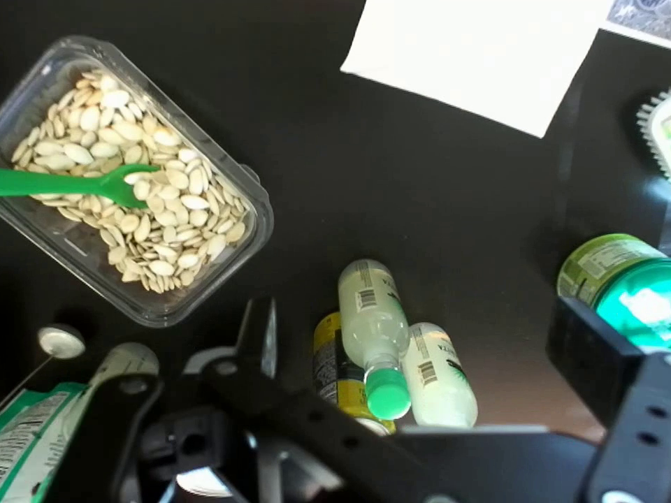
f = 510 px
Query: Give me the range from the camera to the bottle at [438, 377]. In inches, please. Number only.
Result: 15.3
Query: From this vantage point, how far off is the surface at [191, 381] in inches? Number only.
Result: 4.6
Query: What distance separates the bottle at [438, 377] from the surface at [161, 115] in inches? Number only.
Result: 10.8
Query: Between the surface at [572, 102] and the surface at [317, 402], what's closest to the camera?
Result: surface at [317, 402]
